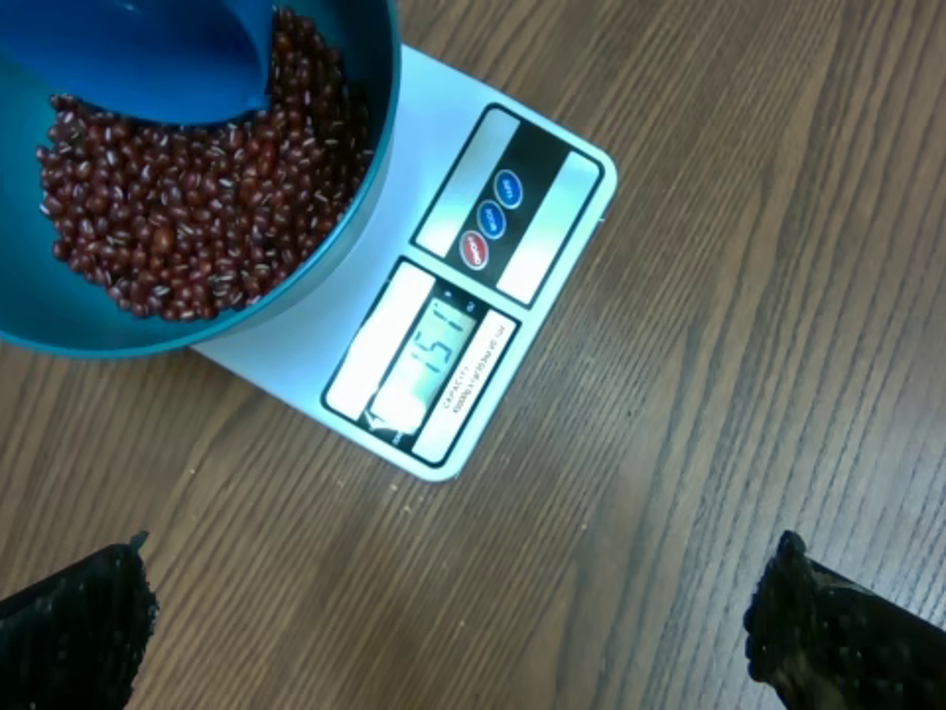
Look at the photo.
Q: What is the depth gap between the gripper fingertips and the display located at x=442, y=334, along the approach direction only? Answer in a sentence.
A: Counting only the direction the gripper points, the display located at x=442, y=334 is ahead of the jaw tips by 16.2 cm.
Q: Need the left-right offset of the white scale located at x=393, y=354 wrt the fingertips. Answer in a sentence.
A: The left/right gap between the gripper fingers and the white scale measures 2.8 cm left.
Q: gripper pushed 7 cm where it points... still short of the white scale? Return a boolean.
A: true
